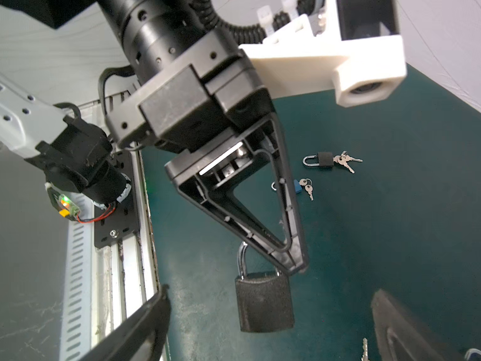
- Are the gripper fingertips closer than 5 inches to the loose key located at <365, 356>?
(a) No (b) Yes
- a
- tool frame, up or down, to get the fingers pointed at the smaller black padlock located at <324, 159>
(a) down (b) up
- a
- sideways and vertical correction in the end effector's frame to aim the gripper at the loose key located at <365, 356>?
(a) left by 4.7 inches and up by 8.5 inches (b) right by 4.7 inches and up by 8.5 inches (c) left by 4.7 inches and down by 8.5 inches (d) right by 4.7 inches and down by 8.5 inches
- d
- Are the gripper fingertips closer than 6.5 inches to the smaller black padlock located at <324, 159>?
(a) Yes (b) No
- b
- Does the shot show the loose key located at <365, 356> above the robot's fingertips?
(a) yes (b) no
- b
